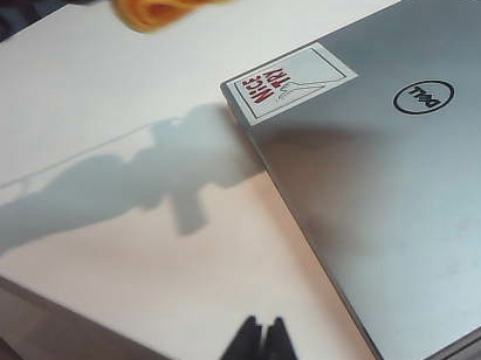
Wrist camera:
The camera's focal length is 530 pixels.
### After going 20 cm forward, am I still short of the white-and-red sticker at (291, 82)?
Yes

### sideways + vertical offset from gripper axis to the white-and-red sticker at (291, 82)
1.7 cm to the left / 10.8 cm down

